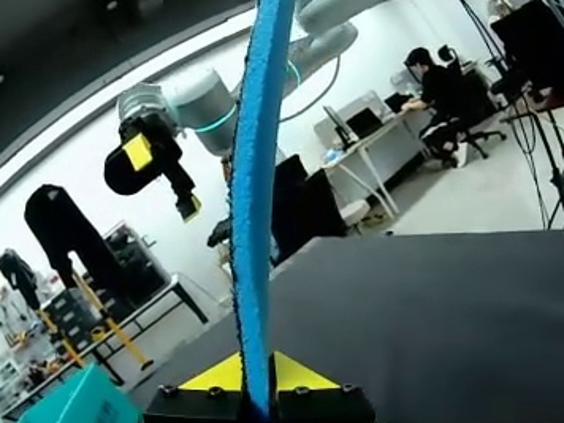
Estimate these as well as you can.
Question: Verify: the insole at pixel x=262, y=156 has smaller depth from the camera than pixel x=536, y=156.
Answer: yes

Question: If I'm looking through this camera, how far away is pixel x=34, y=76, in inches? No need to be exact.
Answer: I'd estimate 95 in.

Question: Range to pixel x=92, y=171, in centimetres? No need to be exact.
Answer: About 289 cm.

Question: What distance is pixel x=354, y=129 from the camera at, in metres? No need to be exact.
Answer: 3.45 m or so.

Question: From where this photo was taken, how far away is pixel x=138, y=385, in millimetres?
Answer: Around 758 mm.

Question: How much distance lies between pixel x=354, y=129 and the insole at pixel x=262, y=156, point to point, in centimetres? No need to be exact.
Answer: The distance is about 357 cm.

